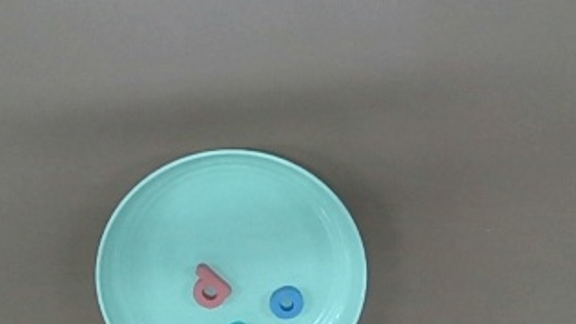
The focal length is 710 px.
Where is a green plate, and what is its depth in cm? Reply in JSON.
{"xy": [230, 266], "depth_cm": 53.9}
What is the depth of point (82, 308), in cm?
54.8
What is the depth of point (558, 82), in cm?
51.7
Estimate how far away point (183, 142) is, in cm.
52.1
